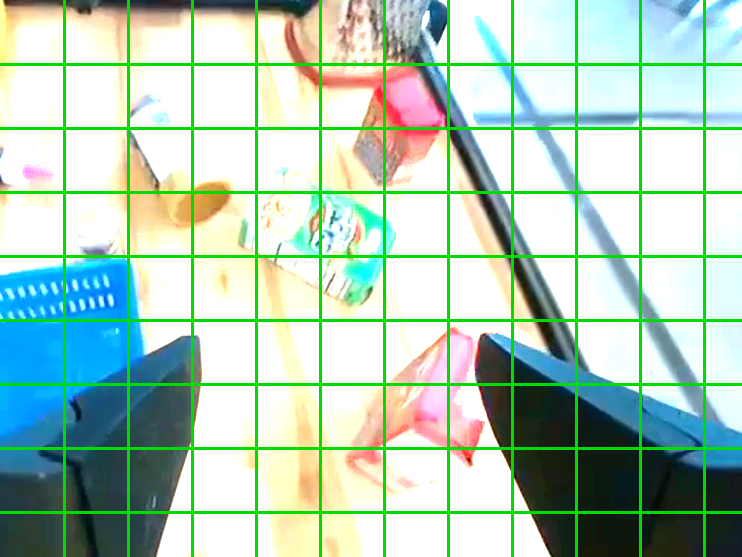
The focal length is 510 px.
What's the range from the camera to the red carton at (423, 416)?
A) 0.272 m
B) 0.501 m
A
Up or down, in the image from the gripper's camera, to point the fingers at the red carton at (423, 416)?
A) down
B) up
A
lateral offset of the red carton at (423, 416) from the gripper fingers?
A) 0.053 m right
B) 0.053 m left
A
